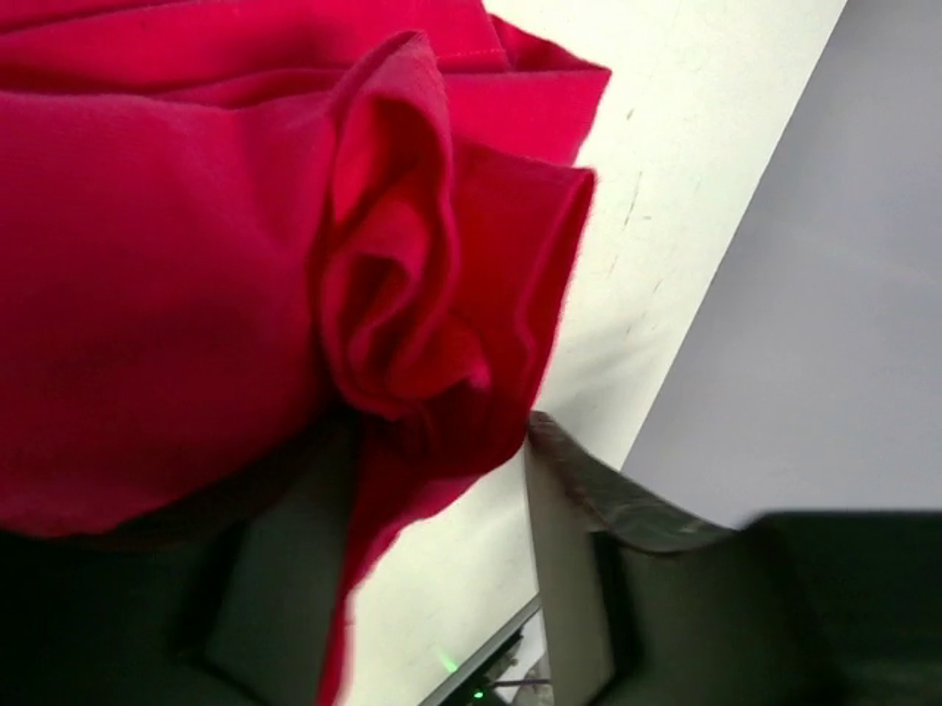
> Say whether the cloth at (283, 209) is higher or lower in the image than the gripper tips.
higher
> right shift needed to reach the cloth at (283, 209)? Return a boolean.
false
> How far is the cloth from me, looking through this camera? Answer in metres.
0.102
